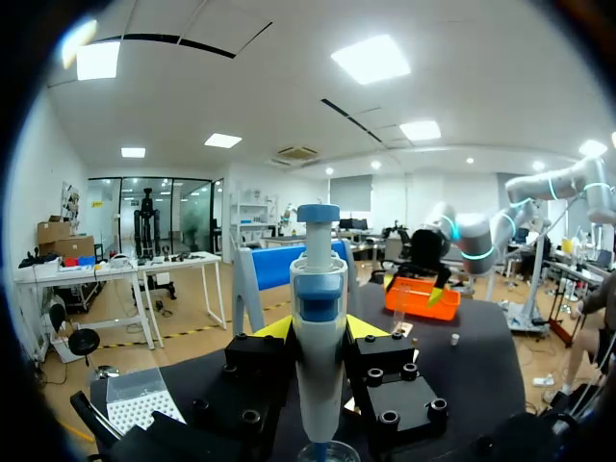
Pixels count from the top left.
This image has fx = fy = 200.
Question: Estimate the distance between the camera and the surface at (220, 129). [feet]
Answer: Approximately 9.3 feet.

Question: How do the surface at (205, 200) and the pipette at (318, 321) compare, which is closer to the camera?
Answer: The pipette at (318, 321).

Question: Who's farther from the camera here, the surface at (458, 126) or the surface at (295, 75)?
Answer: The surface at (458, 126).

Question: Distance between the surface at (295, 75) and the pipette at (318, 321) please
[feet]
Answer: Approximately 7.9 feet.

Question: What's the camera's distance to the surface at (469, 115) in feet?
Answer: Approximately 6.1 feet.

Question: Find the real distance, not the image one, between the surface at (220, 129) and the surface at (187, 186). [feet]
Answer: Approximately 9.7 feet.

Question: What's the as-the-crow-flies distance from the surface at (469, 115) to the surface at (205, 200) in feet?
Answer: Approximately 21.4 feet.

